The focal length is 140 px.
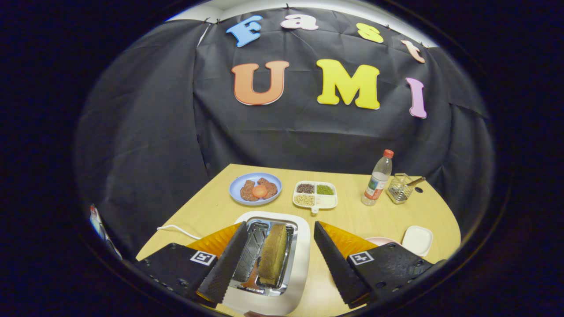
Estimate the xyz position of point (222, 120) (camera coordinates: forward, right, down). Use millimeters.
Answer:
(711, -357, -267)

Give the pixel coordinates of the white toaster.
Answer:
[296,288]

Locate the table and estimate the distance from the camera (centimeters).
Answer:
(352, 215), 39.3 centimeters

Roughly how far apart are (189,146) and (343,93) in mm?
928

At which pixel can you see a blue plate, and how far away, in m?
[235,186], 0.524 m

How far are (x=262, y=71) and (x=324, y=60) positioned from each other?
1.132 feet

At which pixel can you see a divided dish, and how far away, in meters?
[328, 203], 0.450 meters

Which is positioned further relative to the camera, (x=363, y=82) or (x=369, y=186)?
(x=363, y=82)

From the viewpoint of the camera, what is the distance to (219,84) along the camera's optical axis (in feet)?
2.049

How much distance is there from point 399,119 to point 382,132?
0.564 ft

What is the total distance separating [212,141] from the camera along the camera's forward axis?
0.767m

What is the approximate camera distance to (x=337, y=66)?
1.792ft

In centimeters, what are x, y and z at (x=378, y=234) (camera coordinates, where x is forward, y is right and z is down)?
(29.4, 27.4, 24.8)

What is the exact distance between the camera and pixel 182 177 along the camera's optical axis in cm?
66.4

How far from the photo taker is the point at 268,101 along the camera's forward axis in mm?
675

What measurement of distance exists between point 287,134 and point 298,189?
0.358m

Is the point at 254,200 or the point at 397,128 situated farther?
the point at 397,128

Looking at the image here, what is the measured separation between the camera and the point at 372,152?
71.4cm

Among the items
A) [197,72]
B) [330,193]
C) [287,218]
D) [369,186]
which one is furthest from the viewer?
[197,72]

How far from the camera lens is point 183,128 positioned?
627 millimetres

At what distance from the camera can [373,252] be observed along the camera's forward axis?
60mm
